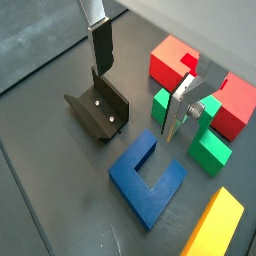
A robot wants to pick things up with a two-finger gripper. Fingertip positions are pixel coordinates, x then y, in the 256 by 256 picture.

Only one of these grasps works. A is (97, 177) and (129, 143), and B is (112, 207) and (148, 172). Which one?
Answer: B

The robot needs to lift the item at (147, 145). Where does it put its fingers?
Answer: [[122, 208], [145, 179]]

